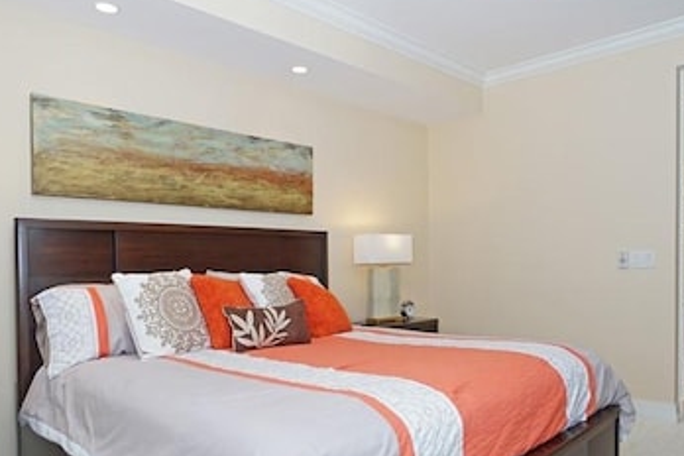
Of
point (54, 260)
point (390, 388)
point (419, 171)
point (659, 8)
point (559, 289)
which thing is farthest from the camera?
point (419, 171)

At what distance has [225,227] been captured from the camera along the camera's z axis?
3.77 m

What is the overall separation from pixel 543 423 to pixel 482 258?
2955mm

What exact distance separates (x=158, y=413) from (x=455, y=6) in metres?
3.02

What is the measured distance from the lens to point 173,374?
7.10 ft

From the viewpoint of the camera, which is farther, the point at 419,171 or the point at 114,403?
the point at 419,171

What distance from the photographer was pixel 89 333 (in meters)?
2.65

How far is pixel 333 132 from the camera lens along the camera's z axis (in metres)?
4.57

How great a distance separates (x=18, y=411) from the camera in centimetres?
288

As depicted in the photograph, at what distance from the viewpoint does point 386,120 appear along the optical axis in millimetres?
5016

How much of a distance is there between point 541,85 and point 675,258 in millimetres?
1719

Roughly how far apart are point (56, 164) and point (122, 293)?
874 mm

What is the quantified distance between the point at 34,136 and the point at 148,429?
2.00m

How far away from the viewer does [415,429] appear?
5.08 feet

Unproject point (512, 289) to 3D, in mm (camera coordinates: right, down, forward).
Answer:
(1451, 534, 4660)

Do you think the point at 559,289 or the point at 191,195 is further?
the point at 559,289

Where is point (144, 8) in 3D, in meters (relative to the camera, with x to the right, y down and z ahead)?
(-0.98, -1.09, 3.15)

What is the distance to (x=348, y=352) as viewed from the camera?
2628 millimetres

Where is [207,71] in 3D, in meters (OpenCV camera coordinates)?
(-0.83, -0.96, 3.83)

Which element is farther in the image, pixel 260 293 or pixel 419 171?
pixel 419 171

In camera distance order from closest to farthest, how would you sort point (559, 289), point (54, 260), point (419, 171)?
point (54, 260) < point (559, 289) < point (419, 171)

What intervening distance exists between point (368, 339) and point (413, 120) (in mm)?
2656

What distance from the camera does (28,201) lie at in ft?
10.2
